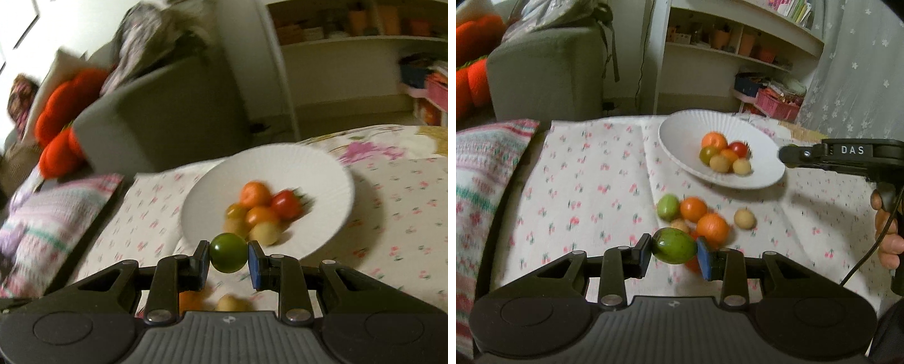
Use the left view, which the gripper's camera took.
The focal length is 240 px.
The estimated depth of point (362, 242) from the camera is 22 cm.
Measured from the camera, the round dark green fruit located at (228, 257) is 13 cm away.
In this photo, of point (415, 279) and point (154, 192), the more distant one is point (154, 192).
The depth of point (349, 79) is 101 cm.
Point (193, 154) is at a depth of 61 cm.
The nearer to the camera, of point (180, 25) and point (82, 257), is point (82, 257).
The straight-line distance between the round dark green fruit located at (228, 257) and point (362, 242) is 18 cm.
